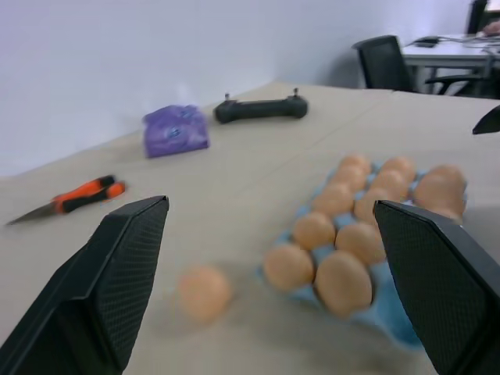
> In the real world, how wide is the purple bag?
4.4 inches.
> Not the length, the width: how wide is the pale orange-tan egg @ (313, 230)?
1.4 inches.
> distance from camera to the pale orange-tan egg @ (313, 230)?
10.6 inches.
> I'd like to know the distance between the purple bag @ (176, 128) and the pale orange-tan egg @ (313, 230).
14.7 inches.
